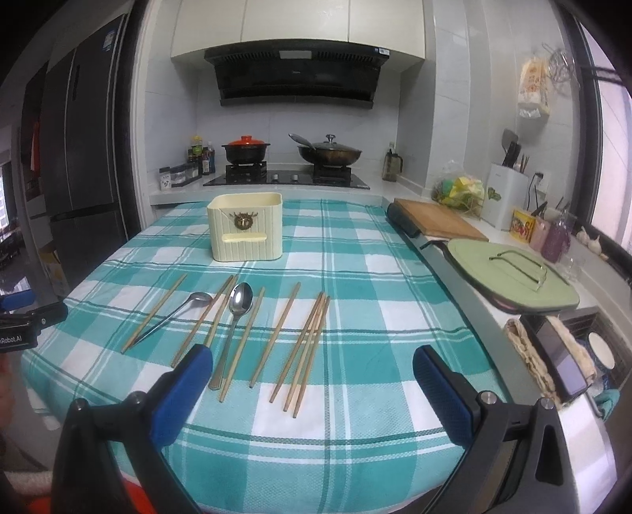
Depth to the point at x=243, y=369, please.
11.1 inches
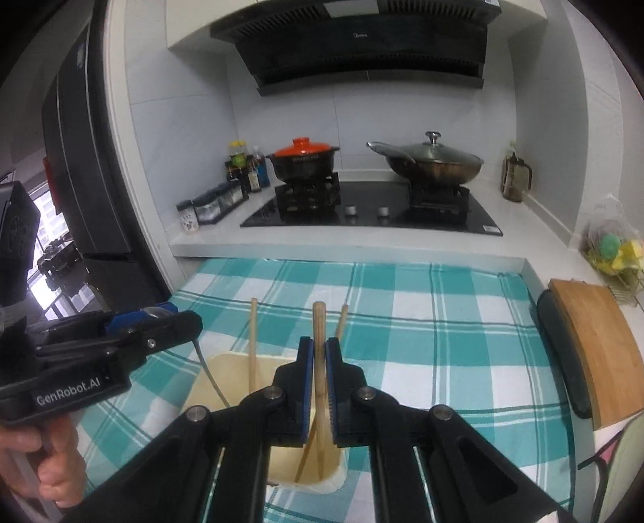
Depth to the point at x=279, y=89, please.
29.9 inches
